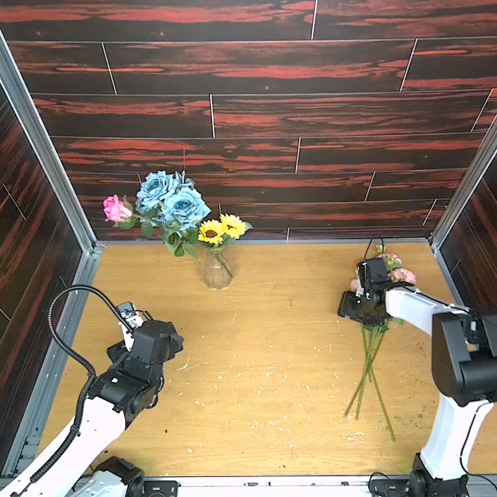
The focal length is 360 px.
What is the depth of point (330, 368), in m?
0.941
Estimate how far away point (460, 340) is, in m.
0.538
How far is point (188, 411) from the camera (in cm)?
88.1
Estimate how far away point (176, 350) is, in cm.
76.5
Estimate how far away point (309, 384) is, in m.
0.914
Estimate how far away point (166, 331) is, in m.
0.625
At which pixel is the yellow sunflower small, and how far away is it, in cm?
(233, 226), 96.0 cm
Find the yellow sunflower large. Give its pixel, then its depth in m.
(210, 231), 0.974 m
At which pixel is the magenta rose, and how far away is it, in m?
(115, 210), 0.744 m
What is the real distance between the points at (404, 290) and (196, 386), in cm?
54.4
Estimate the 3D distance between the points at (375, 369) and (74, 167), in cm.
99.7
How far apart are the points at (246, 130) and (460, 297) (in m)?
0.832
